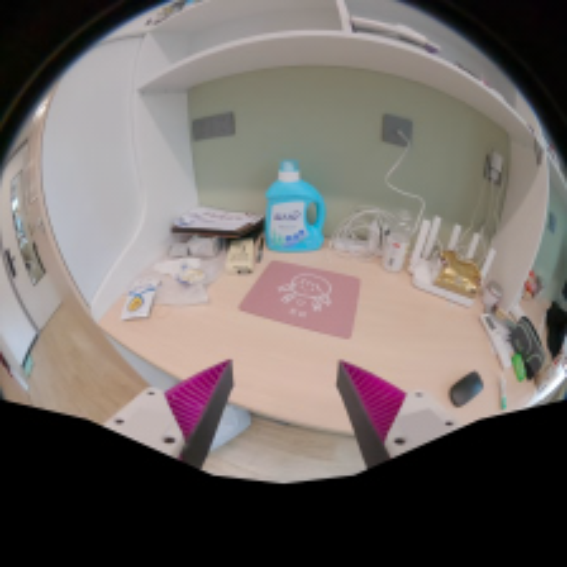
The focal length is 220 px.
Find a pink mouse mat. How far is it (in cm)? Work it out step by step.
Location: (302, 297)
Endpoints: (253, 286), (356, 309)
Size in pixels = sqrt((356 - 253)^2 + (309 - 286)^2) = 106 px
Real size: about 26.4 cm
Depth = focal length * real size / size in pixels = 220 * 26.4 / 106 = 54.8 cm
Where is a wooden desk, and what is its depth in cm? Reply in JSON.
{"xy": [279, 355], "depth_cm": 41.1}
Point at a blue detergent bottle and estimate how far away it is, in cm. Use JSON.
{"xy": [294, 208], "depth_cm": 59.8}
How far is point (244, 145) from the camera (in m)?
0.627
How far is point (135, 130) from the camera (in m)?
0.407
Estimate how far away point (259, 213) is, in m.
0.781
